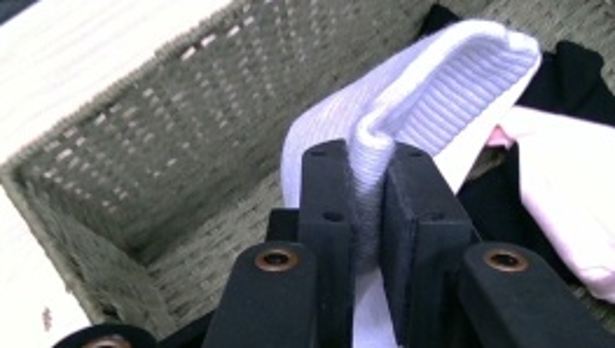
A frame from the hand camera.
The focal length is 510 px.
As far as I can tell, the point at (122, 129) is 27.1 cm from the camera.
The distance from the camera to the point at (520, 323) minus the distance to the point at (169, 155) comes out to -26.1 cm.
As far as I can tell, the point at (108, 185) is 30.2 cm from the camera.
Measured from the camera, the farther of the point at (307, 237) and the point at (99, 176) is the point at (99, 176).
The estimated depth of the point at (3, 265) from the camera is 35.2 cm.
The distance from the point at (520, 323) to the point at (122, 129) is 24.7 cm.
